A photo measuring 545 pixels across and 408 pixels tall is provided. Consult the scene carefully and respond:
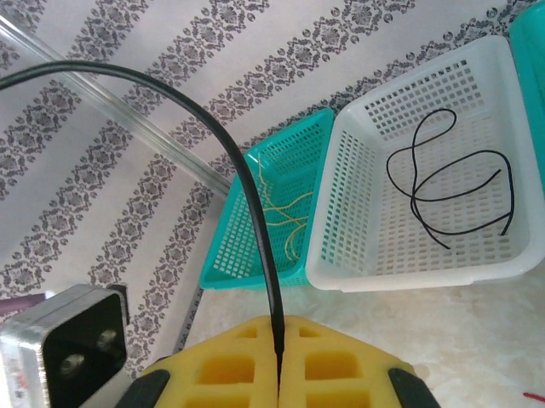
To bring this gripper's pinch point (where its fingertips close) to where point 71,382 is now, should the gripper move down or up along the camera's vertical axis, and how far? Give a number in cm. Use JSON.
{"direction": "down", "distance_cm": 3.5}

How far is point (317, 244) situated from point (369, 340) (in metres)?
0.146

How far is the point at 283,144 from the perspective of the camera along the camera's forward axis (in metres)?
0.732

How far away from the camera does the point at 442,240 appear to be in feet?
1.452

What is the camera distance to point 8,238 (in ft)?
2.039

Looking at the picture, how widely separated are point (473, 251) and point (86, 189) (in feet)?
2.439

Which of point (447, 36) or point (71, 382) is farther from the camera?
point (447, 36)

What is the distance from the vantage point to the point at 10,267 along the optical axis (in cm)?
61.5

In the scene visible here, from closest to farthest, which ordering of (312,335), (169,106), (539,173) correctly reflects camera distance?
(312,335), (539,173), (169,106)

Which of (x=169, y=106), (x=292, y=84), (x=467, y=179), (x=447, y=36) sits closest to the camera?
(x=467, y=179)

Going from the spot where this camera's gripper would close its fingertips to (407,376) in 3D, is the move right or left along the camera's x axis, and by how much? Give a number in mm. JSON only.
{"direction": "right", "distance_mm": 24}

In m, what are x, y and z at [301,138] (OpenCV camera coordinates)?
(0.059, -0.145, 0.705)

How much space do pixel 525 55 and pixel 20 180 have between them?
0.842 m

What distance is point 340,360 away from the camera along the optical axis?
71 millimetres

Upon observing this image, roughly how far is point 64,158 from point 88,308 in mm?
705

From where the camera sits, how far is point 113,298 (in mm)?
153

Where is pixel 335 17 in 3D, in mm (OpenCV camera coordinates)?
(100, -306, 533)

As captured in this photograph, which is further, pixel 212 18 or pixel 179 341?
pixel 179 341

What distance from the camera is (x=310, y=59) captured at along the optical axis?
0.606 metres

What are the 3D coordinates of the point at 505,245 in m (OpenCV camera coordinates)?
(0.271, 0.044, 0.386)

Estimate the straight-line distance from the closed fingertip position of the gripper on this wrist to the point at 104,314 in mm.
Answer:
94

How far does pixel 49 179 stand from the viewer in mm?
690

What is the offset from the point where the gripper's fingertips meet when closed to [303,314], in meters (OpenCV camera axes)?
(0.050, 0.141, 0.457)

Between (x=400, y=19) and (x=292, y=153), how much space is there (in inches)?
12.75

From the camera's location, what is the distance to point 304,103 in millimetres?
691

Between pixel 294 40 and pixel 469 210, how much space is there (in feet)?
1.305

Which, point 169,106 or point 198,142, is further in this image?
point 198,142
